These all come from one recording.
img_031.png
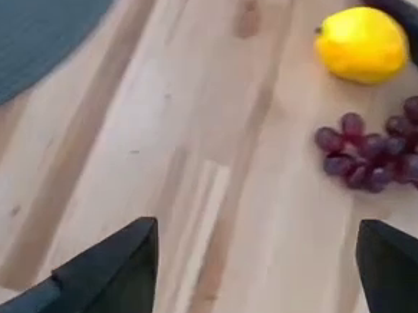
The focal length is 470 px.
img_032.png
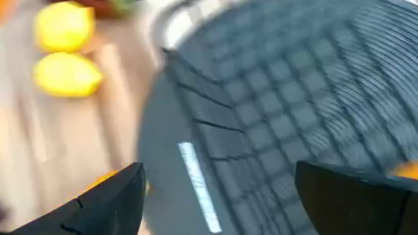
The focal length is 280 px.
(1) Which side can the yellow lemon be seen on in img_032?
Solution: left
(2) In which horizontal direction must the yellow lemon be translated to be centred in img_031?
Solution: left
